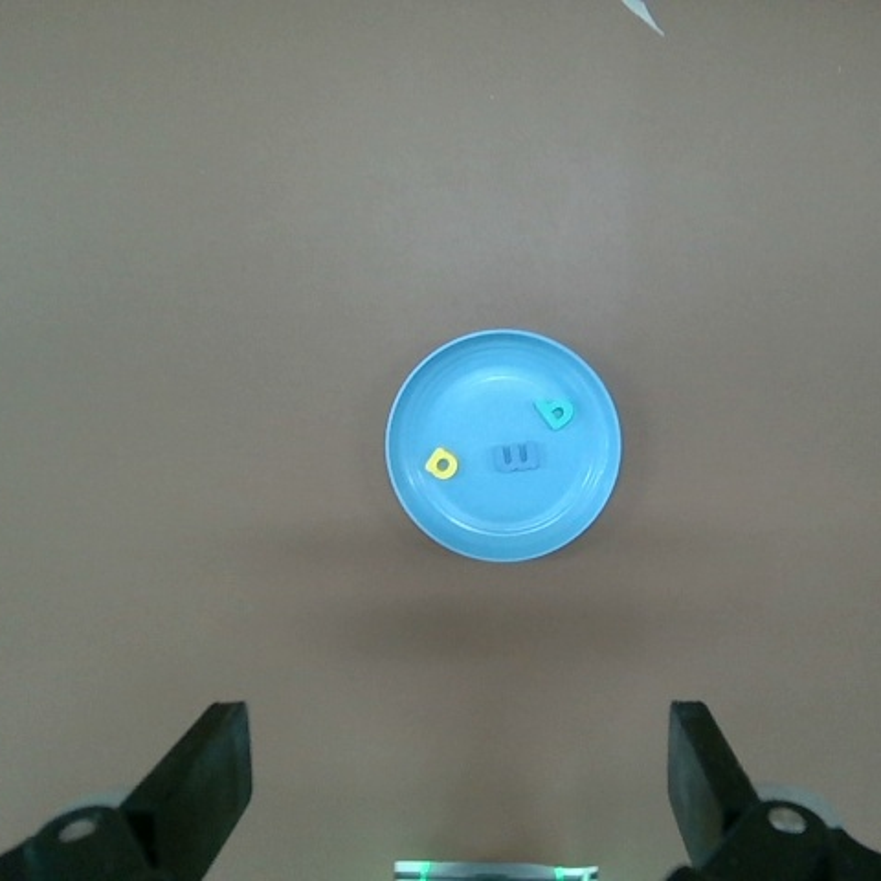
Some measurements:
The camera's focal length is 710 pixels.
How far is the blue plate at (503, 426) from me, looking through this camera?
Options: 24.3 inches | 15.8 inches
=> 24.3 inches
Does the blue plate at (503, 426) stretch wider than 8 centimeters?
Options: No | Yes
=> Yes
